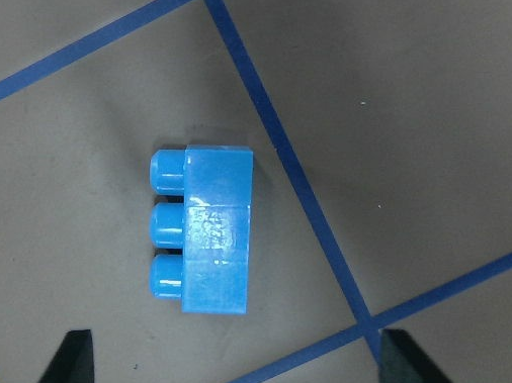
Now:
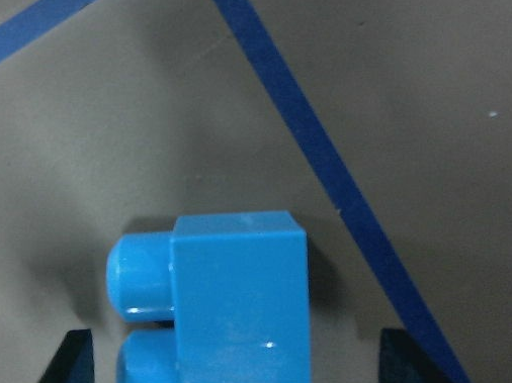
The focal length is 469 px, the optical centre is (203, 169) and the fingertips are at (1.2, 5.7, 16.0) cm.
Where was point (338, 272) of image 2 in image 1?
[272, 182]
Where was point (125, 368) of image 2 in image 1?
[156, 217]
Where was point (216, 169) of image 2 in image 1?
[210, 120]
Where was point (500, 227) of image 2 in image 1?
[361, 165]
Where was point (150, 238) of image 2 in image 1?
[174, 152]
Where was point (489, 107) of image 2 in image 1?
[361, 99]
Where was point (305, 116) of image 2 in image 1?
[261, 95]
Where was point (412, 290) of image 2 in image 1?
[311, 195]
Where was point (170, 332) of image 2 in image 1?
[179, 203]
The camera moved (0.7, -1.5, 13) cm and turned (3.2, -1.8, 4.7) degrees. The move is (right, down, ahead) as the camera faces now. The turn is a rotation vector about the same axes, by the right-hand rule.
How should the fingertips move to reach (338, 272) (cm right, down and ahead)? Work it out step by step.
Same point in image 1: (272, 182)
Lens distortion: small
Corrected for the turn = (272, 182) rotated by (-3.2, 1.8, -4.7) degrees = (289, 202)
Parallax in y = 202 - 272 = -70 px
Pixels from centre = 202 - 169 = 33 px
Depth = (focal length * move down - pixels from centre * move ahead) / parallax = (469 * (-1.5) - 33 * 13) / (-70) = (-703.5 - 429) / (-70) = -1132.5 / (-70) = 16.2 cm
Right of the camera = (x - centre x) * depth / focal length = (338 - 203) * 16.2 / 469 = 4.7 cm
Down from the camera = (y - centre y) * depth / focal length = (272 - 169) * 16.2 / 469 = 3.6 cm
Offset = (right, down, depth) - fingertips = (4.7, 3.6, 16.2) - (1.2, 5.7, 16.0) = (3.5, -2.1, 0.2) cm
Between the fingers? no
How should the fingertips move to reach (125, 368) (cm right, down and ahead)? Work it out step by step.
Same point in image 1: (156, 217)
Lens distortion: small
Corrected for the turn = (156, 217) rotated by (-3.2, 1.8, -4.7) degrees = (176, 247)
Parallax in y = 247 - 368 = -121 px
Pixels from centre = 247 - 169 = 78 px
Depth = (focal length * move down - pixels from centre * move ahead) / parallax = (469 * (-1.5) - 78 * 13) / (-121) = (-703.5 - 1014) / (-121) = -1717.5 / (-121) = 14.2 cm
Right of the camera = (x - centre x) * depth / focal length = (125 - 203) * 14.2 / 469 = -2.4 cm
Down from the camera = (y - centre y) * depth / focal length = (368 - 169) * 14.2 / 469 = 6.0 cm
Offset = (right, down, depth) - fingertips = (-2.4, 6.0, 14.2) - (1.2, 5.7, 16.0) = (-3.6, 0.3, -1.8) cm
Between the fingers? maybe
